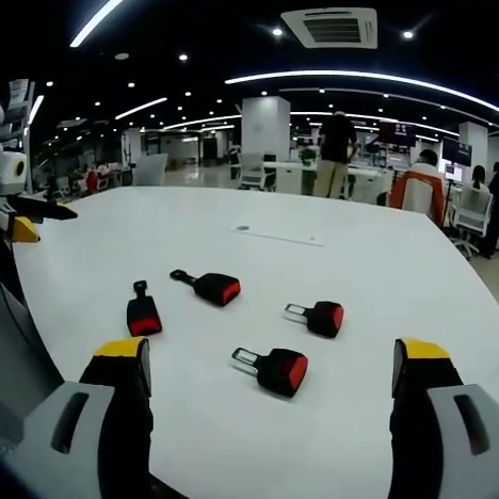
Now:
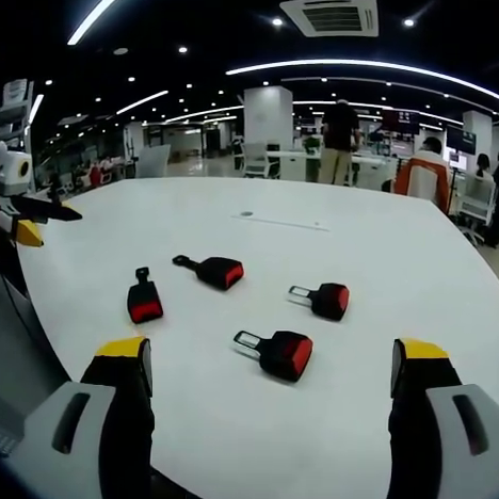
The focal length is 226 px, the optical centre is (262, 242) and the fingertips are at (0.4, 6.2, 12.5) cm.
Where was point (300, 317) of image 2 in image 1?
[296, 334]
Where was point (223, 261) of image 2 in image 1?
[220, 278]
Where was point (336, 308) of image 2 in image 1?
[331, 326]
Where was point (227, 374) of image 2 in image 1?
[225, 389]
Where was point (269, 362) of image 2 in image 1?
[267, 379]
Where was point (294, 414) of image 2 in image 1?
[290, 427]
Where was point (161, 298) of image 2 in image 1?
[160, 313]
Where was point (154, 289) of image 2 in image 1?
[152, 304]
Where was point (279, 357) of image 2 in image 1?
[277, 374]
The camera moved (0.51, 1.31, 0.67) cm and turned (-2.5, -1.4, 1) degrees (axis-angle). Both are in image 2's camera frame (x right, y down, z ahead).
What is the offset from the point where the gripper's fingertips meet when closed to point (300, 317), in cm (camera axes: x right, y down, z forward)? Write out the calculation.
Same point in image 1: (296, 334)
Lens distortion: small
Corrected for the turn = (296, 334) rotated by (2.5, 1.4, -1) degrees = (303, 322)
Shift in y = 322 - 317 = 5 px, too small to triangulate
Estimated depth ~ 29.8 cm
Right of the camera ~ 5.2 cm
Down from the camera ~ 10.4 cm
Offset = (right, down, depth) - fingertips = (5.2, 10.4, 29.8) - (0.4, 6.2, 12.5) = (4.8, 4.2, 17.3) cm
Between the fingers? no
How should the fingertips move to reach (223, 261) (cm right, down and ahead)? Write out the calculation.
Same point in image 1: (220, 278)
Lens distortion: small
Corrected for the turn = (220, 278) rotated by (2.5, 1.4, -1) degrees = (226, 268)
Shift in y = 268 - 261 = 7 px, too small to triangulate
Estimated depth ~ 38.4 cm
Right of the camera = (x - centre x) * depth / focal length = (223 - 262) * 38.4 / 226 = -6.6 cm
Down from the camera = (y - centre y) * depth / focal length = (261 - 242) * 38.4 / 226 = 3.2 cm
Offset = (right, down, depth) - fingertips = (-6.6, 3.2, 38.4) - (0.4, 6.2, 12.5) = (-7.0, -3.0, 25.9) cm
Between the fingers? no
